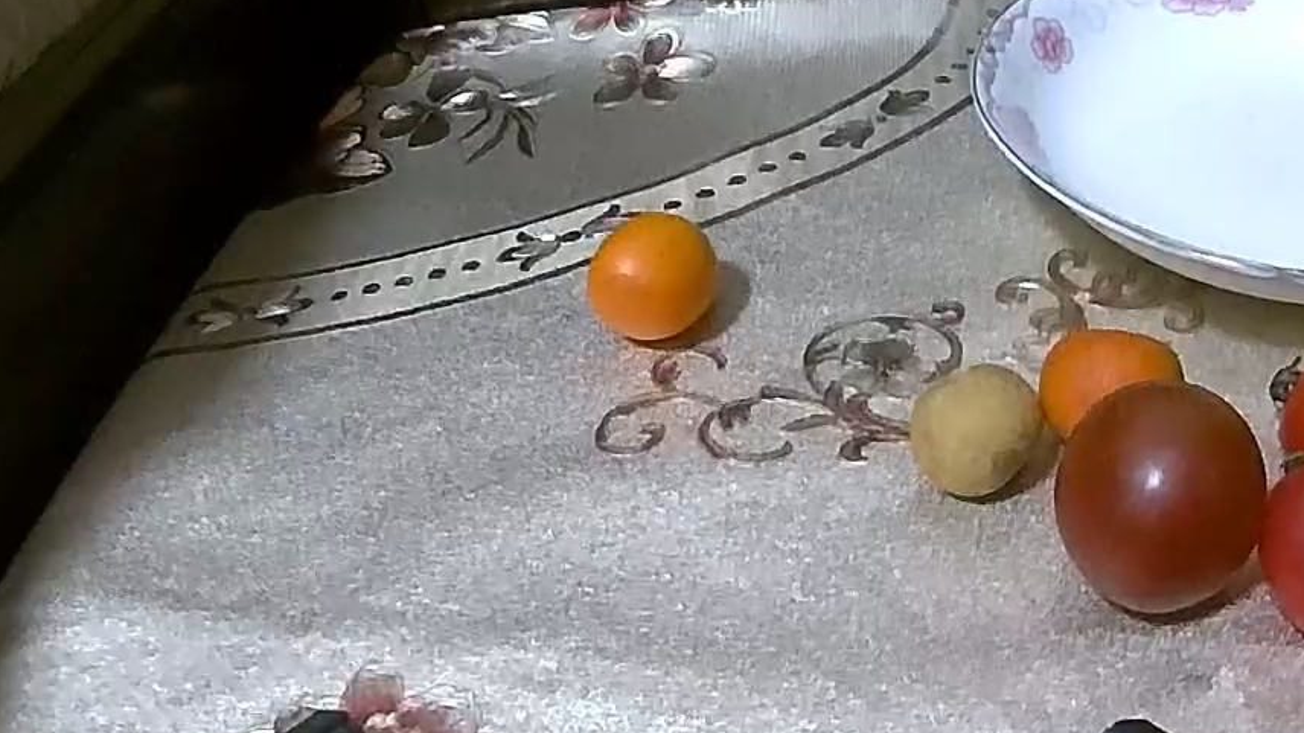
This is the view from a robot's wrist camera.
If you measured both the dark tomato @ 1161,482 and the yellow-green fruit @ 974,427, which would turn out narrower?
the yellow-green fruit
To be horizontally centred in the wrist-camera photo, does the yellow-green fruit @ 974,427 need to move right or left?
left
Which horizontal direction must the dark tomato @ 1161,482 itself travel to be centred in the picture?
left
